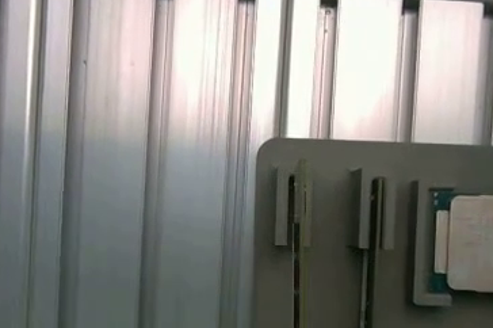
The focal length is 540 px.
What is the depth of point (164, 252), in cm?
25.9
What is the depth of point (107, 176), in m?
0.26
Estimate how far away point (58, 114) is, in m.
0.26
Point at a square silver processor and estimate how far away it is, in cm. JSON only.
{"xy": [489, 236], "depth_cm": 23.9}
